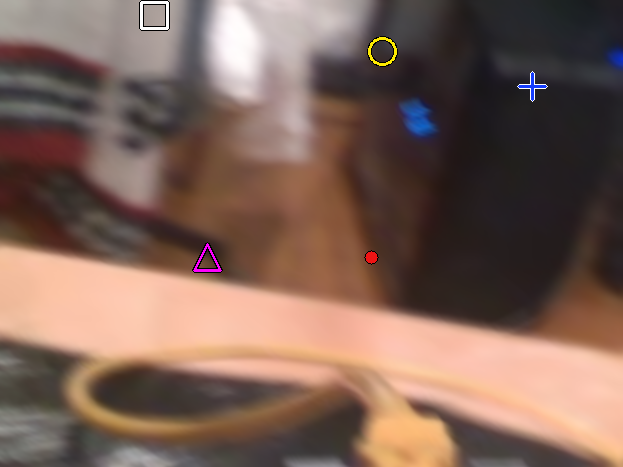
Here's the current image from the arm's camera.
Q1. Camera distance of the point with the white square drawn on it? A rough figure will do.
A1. 1.2 m

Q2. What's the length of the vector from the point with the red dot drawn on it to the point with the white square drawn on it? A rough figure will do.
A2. 1.0 m

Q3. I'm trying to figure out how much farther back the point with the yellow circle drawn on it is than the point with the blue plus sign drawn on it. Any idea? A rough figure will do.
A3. 0.5 m

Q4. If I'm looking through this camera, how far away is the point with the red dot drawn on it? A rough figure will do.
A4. 2.1 m

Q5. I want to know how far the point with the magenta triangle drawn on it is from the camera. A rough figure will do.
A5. 2.0 m

